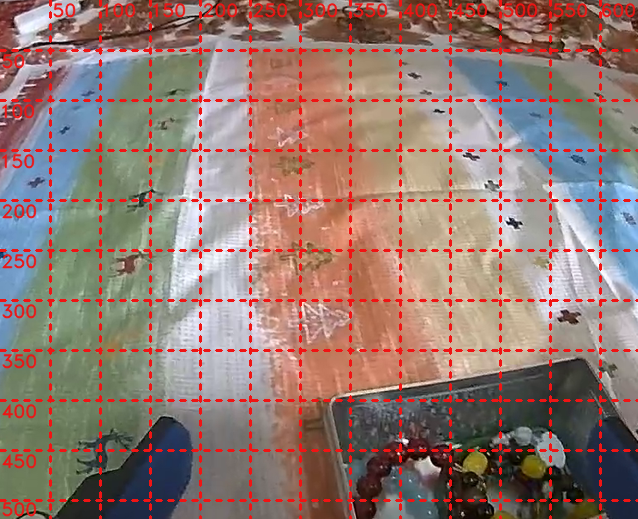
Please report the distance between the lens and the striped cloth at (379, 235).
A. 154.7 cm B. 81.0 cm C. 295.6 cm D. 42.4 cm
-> D. 42.4 cm
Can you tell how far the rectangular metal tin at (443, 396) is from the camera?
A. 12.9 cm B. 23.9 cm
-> B. 23.9 cm
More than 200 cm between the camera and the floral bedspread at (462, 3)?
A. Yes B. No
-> B. No
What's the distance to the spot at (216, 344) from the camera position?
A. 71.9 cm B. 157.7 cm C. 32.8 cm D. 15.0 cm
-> C. 32.8 cm
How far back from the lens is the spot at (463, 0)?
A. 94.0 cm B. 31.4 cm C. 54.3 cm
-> A. 94.0 cm
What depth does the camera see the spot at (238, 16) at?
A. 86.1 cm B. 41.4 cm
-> A. 86.1 cm
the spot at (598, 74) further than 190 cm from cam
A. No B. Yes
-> A. No
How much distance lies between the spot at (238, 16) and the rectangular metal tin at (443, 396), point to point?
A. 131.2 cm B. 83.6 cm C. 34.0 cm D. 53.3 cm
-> B. 83.6 cm
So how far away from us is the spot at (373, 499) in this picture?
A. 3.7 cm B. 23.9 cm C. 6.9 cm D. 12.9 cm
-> B. 23.9 cm
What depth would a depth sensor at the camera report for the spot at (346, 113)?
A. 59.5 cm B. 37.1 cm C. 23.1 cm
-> A. 59.5 cm
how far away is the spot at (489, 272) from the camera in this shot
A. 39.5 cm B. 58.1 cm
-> A. 39.5 cm
